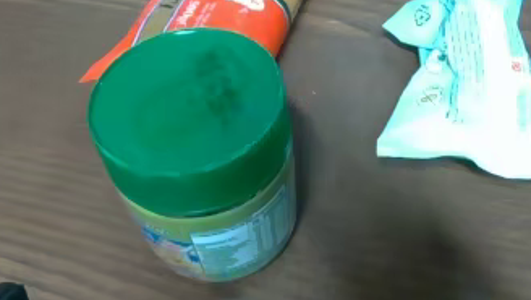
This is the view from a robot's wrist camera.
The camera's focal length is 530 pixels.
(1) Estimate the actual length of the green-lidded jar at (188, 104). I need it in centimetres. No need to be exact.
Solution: Approx. 10 centimetres.
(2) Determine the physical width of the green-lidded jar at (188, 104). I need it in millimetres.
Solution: Approx. 59 millimetres.
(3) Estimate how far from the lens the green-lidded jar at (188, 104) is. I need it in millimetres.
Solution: Approx. 171 millimetres.
